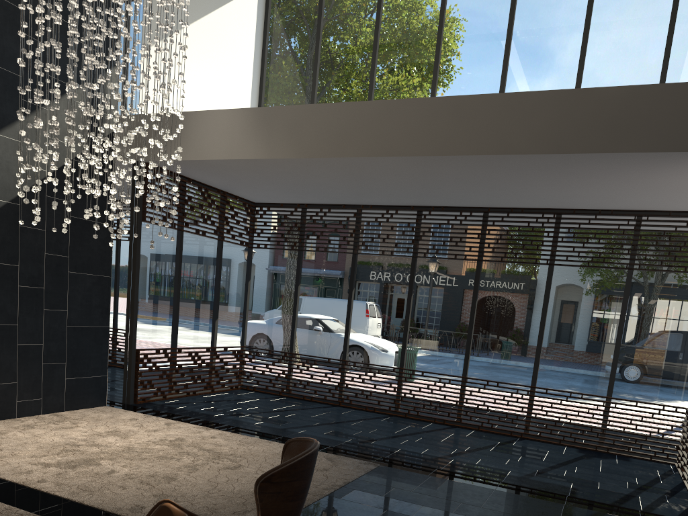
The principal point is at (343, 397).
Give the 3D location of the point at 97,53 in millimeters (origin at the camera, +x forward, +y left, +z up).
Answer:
(4370, 1857, 2593)

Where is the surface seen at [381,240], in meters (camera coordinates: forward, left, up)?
(7.86, -0.52, 2.13)

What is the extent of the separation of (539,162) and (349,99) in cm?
385

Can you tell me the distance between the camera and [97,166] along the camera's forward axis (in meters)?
4.39

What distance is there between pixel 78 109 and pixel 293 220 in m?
3.25

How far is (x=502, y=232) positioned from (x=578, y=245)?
912 mm

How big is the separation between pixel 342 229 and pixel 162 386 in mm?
3237

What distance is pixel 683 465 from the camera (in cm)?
596

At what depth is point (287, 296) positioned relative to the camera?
8552 mm

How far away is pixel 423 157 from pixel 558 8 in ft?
10.7

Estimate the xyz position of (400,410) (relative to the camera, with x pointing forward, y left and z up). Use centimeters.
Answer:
(798, -77, -19)

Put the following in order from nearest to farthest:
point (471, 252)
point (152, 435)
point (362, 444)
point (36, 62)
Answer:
point (36, 62), point (152, 435), point (362, 444), point (471, 252)

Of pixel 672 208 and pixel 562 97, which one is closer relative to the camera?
pixel 562 97

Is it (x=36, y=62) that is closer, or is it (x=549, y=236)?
(x=36, y=62)

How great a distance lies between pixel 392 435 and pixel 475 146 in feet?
10.3

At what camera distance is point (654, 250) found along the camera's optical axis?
21.2 feet

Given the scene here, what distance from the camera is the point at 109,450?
4891mm

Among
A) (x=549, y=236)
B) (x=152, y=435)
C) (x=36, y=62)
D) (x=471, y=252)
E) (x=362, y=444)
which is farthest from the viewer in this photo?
(x=471, y=252)

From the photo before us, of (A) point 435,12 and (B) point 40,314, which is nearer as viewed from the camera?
(B) point 40,314

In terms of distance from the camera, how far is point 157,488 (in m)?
4.06

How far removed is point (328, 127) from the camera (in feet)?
18.2

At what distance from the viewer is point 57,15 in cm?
438

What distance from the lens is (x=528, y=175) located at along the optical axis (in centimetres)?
548
